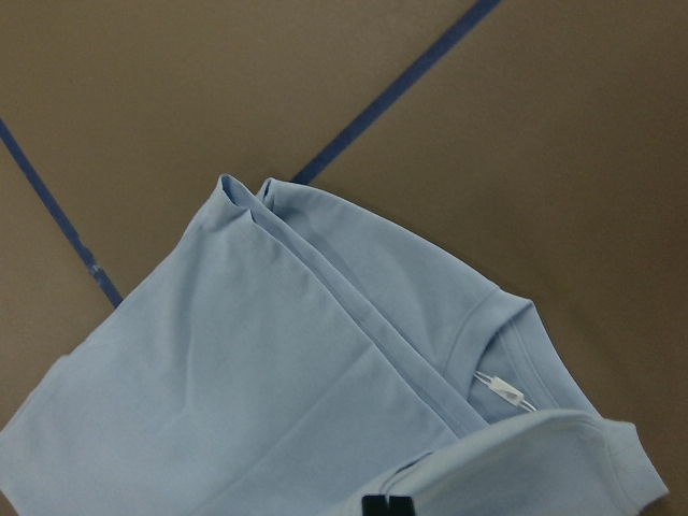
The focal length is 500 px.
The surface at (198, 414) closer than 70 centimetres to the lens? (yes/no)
Yes
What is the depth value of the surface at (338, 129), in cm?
About 31.2 centimetres
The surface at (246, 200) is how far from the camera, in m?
About 0.331 metres
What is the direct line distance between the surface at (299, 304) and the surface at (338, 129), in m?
About 0.114 metres
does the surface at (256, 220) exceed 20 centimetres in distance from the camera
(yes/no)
Yes
